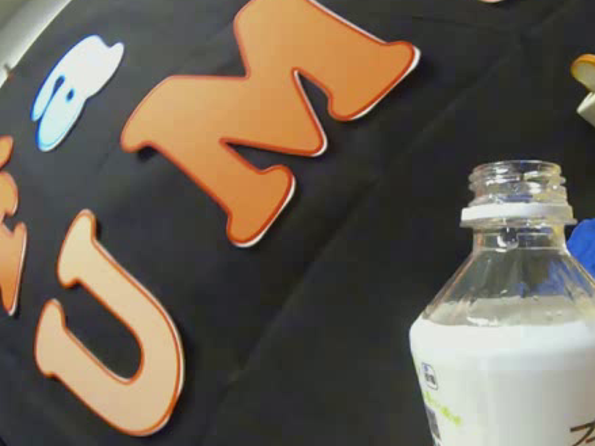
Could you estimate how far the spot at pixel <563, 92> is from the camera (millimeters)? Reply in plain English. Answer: The camera depth at the spot at pixel <563, 92> is 590 millimeters.
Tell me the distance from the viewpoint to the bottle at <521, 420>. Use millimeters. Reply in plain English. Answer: From where the picture was taken, the bottle at <521, 420> is about 75 millimeters away.
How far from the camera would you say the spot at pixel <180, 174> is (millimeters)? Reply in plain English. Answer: The distance from the camera to the spot at pixel <180, 174> is 684 millimeters.
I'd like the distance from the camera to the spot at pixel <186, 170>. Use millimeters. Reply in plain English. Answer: The camera is separated from the spot at pixel <186, 170> by 681 millimeters.
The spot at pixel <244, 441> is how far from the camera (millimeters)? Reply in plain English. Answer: Seen from the camera, the spot at pixel <244, 441> lies at a depth of 617 millimeters.
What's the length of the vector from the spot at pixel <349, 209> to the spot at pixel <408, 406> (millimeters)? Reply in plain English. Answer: Taking depth into account, the spot at pixel <349, 209> and the spot at pixel <408, 406> are 337 millimeters apart.
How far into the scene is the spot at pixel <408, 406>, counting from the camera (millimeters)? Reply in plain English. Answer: Seen from the camera, the spot at pixel <408, 406> lies at a depth of 576 millimeters.
